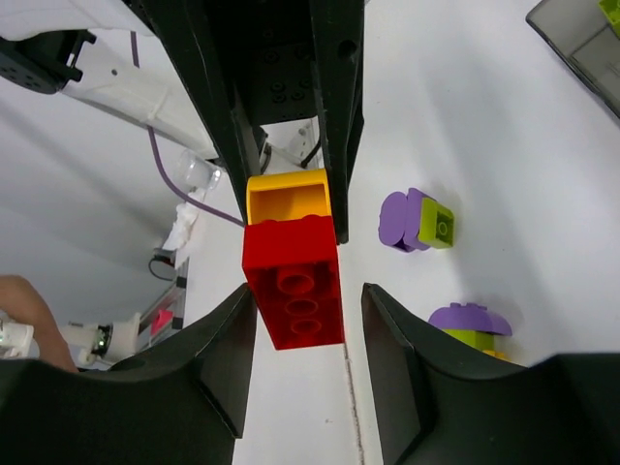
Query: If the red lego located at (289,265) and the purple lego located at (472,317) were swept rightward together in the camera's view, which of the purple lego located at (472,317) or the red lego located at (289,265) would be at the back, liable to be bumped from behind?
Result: The red lego
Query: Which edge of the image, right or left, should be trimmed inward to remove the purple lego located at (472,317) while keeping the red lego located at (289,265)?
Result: Right
